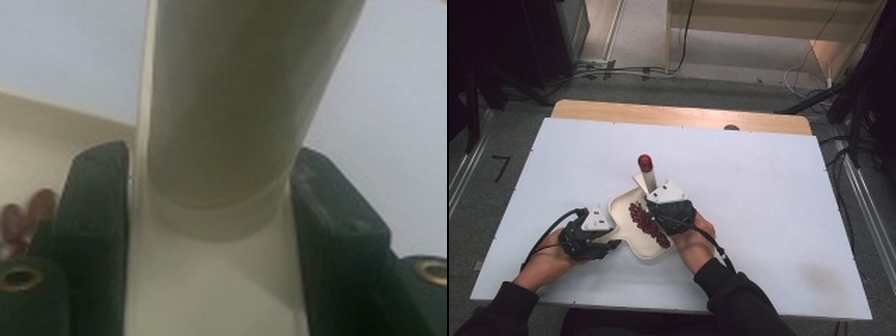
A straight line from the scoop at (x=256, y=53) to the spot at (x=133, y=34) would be 18.7 centimetres long.
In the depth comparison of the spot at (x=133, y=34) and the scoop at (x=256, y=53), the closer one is the scoop at (x=256, y=53).
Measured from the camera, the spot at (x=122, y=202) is 8.8 centimetres away.
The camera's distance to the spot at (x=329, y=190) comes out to 9.2 centimetres.
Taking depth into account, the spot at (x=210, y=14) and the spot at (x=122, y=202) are 3.6 centimetres apart.
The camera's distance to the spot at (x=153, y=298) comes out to 8.1 centimetres.
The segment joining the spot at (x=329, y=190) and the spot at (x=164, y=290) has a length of 3.1 centimetres.
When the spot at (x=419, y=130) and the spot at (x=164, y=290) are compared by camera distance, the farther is the spot at (x=419, y=130).
